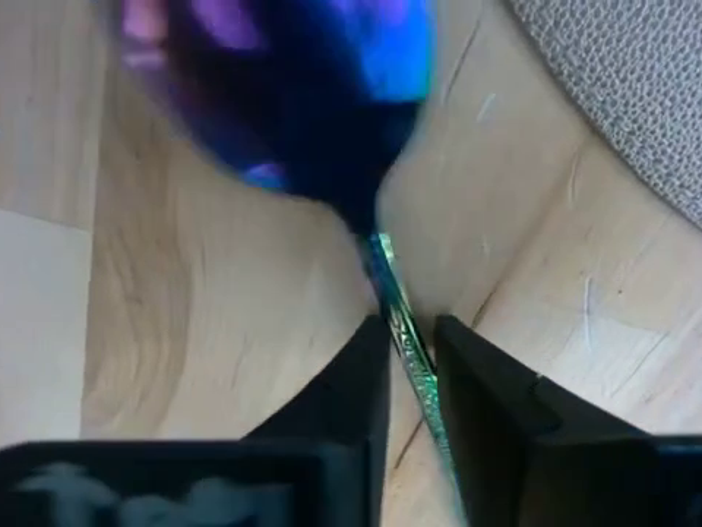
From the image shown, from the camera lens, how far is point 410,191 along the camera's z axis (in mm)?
102

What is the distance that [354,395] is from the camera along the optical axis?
69 mm

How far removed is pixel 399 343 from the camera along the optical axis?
11.6 centimetres

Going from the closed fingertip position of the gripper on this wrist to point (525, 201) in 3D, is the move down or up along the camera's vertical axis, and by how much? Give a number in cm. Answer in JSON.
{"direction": "up", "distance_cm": 3.2}

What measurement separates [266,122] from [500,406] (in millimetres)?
60

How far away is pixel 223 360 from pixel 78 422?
53mm

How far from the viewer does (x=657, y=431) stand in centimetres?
13.6

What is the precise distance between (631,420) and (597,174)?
0.263 ft

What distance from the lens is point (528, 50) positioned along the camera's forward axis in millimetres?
86

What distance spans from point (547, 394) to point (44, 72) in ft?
0.353

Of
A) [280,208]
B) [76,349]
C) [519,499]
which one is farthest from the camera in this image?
[76,349]

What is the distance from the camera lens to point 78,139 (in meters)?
0.101

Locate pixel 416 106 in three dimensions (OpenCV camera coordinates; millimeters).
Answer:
(12, -29, 87)

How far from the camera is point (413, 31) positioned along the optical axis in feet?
0.267

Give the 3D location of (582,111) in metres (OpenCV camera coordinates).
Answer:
(0.046, -0.030, 0.091)

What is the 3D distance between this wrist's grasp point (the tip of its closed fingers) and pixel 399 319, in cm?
0.7

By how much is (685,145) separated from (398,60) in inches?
2.46

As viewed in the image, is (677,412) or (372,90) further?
(677,412)

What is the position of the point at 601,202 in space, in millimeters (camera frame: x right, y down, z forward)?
(55, -13, 102)

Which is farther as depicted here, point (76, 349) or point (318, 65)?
point (76, 349)

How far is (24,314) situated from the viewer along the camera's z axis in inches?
4.90

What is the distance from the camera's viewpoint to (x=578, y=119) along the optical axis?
0.302 ft

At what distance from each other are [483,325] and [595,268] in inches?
1.19

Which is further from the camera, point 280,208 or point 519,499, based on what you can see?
point 280,208

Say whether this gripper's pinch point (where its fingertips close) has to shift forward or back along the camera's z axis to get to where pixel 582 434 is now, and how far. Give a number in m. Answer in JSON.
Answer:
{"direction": "back", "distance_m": 0.050}

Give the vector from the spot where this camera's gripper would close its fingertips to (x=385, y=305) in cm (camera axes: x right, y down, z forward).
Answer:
(-0.8, -0.8, 0.1)

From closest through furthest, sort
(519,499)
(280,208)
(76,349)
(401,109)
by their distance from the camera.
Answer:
(519,499) < (401,109) < (280,208) < (76,349)
